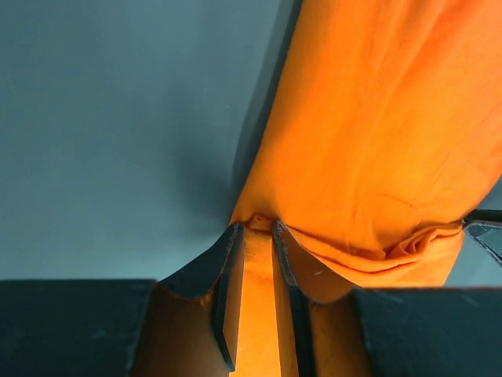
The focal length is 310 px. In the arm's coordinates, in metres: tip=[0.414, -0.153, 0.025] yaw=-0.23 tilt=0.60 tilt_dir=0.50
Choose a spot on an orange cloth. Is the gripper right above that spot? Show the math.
Orange cloth: at (376, 141)
Going straight down, the gripper lands at: (256, 228)
Error right in the picture ≈ 0.061 m
Error up in the picture ≈ 0.038 m
Picture right, in the arm's axes = (cos(yaw), sin(yaw)) = (cos(-0.23), sin(-0.23)) = (0.974, -0.228)
Picture up, in the arm's axes = (-sin(yaw), cos(yaw)) = (0.228, 0.974)
Move = error right × picture right + error up × picture up = 0.061 × (0.974, -0.228) + 0.038 × (0.228, 0.974) = (0.068, 0.023) m
Target = tip + move = (0.414, -0.153) + (0.068, 0.023) = (0.482, -0.130) m
Distance to move = √(0.068² + 0.023²) = 0.072 m
Lined up (within 0.02 m)? 0.072 ≥ 0.02, so no
